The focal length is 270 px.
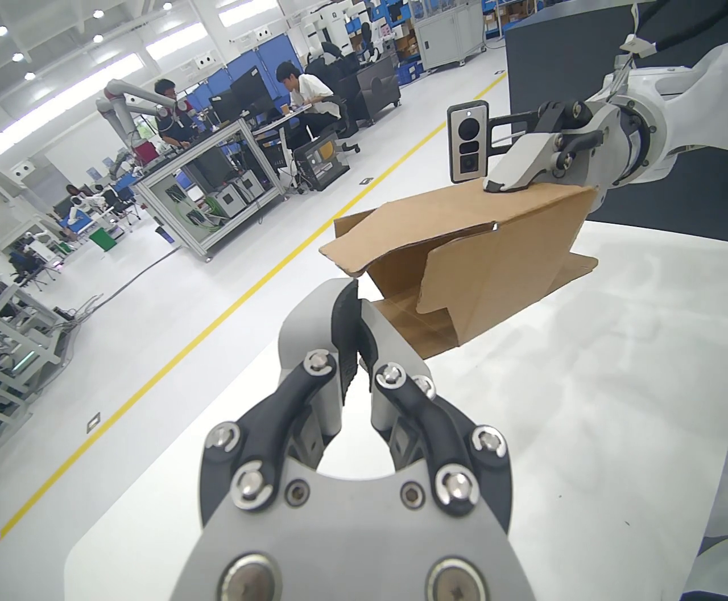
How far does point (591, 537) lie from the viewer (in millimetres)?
207

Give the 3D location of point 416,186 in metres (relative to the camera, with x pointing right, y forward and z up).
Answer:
(0.483, 2.092, 0.900)

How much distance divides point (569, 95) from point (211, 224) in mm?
2852

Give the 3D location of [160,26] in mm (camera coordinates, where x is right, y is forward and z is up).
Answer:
(-4301, 5325, 6110)

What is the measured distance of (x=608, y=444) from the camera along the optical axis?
24.5cm

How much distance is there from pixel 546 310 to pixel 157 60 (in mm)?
8930

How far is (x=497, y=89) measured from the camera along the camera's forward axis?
9.201ft

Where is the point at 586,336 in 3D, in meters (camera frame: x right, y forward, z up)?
(0.283, 0.320, -0.040)

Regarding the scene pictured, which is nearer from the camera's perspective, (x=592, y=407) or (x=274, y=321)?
(x=592, y=407)

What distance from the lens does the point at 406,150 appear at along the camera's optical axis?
2639 millimetres

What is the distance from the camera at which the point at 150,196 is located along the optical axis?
228.2 cm

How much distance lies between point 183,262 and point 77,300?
2.45 meters

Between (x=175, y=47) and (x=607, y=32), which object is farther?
(x=175, y=47)

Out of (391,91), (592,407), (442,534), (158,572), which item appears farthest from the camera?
(391,91)

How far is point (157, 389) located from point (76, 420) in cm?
87.9

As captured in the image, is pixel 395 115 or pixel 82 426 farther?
pixel 395 115

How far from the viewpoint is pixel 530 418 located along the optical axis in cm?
29.0

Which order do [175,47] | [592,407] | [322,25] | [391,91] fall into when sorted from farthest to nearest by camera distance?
[175,47] > [391,91] > [322,25] > [592,407]

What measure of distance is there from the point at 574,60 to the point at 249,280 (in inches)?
82.73

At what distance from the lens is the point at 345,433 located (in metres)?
0.37

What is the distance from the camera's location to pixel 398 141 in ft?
9.44

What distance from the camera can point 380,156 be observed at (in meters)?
2.80

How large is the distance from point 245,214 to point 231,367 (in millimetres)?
1792
